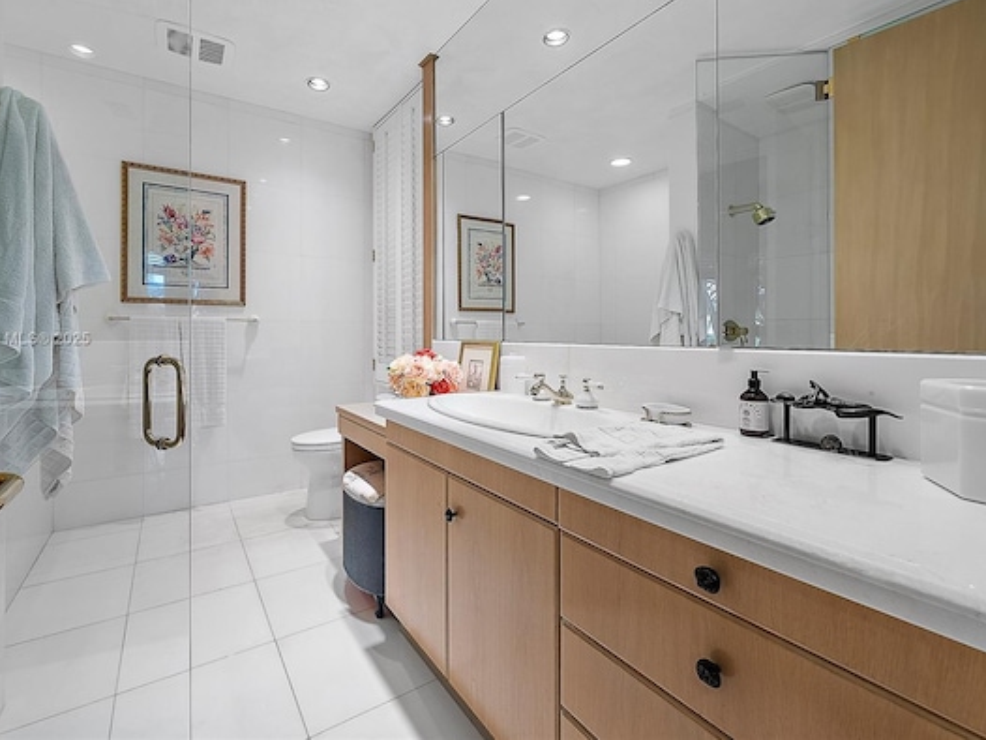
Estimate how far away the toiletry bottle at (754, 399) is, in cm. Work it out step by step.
Endpoints: (754, 369), (754, 437)
Actual size ≈ 16.3 cm
Apparent size = 437 - 369 = 68 px
Focal length ≈ 450 px
Depth = focal length * actual size / apparent size = 450 * 16.3 / 68 = 107.9 cm
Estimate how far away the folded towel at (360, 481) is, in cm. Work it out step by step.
Endpoints: (367, 461), (367, 505)
Actual size ≈ 17.8 cm
Apparent size = 505 - 461 = 44 px
Depth = focal length * actual size / apparent size = 450 * 17.8 / 44 = 182.0 cm
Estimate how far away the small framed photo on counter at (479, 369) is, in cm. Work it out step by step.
Endpoints: (479, 340), (479, 392)
Actual size ≈ 23.7 cm
Apparent size = 392 - 340 = 52 px
Depth = focal length * actual size / apparent size = 450 * 23.7 / 52 = 205.1 cm
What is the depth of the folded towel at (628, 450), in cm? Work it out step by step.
Endpoints: (545, 460), (724, 438)
Actual size ≈ 36.9 cm
Apparent size = sqrt((724 - 545)^2 + (460 - 438)^2) = 180 px
Depth = focal length * actual size / apparent size = 450 * 36.9 / 180 = 92.2 cm
